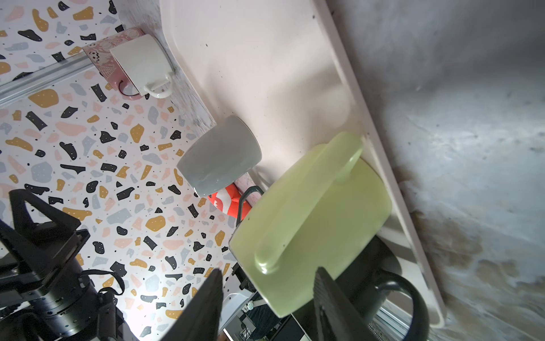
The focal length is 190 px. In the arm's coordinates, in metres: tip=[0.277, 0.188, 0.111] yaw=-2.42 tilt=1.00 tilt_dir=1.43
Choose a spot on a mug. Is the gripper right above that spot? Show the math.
Mug: at (140, 57)
Spot straight below the gripper: (380, 167)
Offset right in the image ≈ -0.412 m
Offset up in the image ≈ -0.097 m, after correcting for the viewing angle (in raw pixels, the point is above the landing spot)
Image right, in the arm's axes = (cos(yaw), sin(yaw)) = (cos(-2.42), sin(-2.42)) = (-0.751, -0.661)
Image up, in the arm's axes = (-sin(yaw), cos(yaw)) = (0.661, -0.751)
Move = offset right × image right + offset up × image up = -0.412 × (-0.751, -0.661) + (-0.097) × (0.661, -0.751) = (0.245, 0.345) m
Target = tip + move = (0.277, 0.188) + (0.245, 0.345) = (0.522, 0.533) m
Length of the move = √(0.245² + 0.345²) = 0.423 m
Lined up (within 0.02 m)? 0.423 ≥ 0.02, so no
